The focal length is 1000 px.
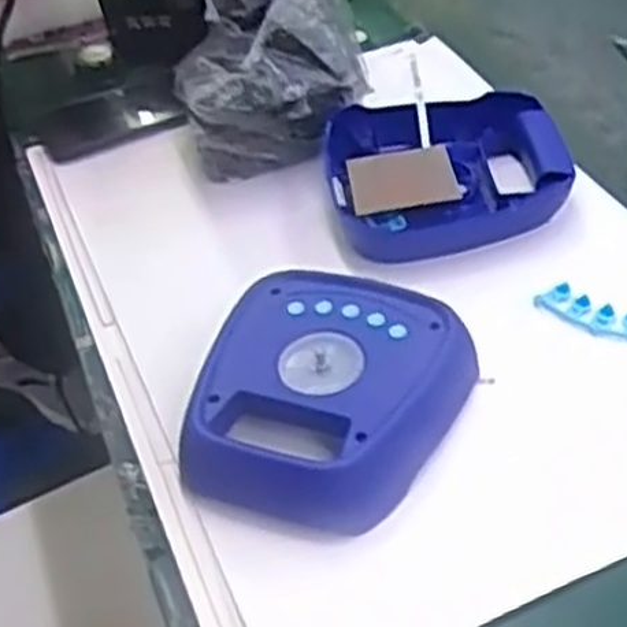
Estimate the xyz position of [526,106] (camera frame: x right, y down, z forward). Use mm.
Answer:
(165, -161, 774)

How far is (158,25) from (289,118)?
258 mm

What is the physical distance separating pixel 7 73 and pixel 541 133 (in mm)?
580

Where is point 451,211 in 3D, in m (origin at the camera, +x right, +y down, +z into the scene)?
(0.099, -0.073, 0.717)

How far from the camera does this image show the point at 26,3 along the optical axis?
1068mm

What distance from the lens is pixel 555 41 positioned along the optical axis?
1248 millimetres

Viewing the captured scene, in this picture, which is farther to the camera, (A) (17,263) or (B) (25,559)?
(A) (17,263)

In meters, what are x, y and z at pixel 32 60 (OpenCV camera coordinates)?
(-0.281, -0.253, 1.040)

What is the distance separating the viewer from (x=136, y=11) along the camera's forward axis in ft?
3.169

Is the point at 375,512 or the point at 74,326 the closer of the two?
the point at 375,512

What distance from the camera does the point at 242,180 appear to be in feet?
2.759

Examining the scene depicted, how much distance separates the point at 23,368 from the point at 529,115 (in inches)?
34.41

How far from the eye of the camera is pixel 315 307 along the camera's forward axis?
2.122 feet

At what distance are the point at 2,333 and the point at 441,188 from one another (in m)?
0.875

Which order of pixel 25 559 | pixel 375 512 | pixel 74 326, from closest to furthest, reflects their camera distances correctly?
pixel 375 512
pixel 74 326
pixel 25 559

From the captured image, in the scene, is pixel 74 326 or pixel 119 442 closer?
pixel 119 442

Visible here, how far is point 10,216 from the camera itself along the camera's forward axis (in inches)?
52.78

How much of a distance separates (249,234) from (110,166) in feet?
0.461

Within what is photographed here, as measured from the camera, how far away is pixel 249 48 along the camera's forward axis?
2.583ft

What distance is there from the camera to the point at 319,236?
0.809 meters

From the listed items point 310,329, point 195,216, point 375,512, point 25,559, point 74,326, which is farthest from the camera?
point 25,559

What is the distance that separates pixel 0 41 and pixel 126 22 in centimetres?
15.9

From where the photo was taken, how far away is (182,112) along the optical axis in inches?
34.37
